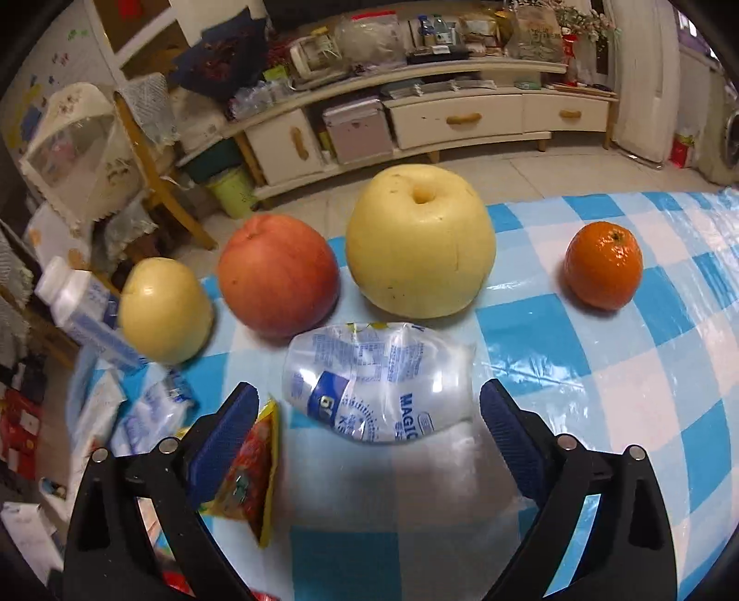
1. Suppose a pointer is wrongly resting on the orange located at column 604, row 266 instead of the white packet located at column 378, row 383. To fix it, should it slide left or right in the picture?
left
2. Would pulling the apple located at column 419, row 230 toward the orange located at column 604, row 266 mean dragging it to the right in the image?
yes
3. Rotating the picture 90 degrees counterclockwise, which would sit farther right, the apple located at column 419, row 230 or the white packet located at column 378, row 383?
the white packet
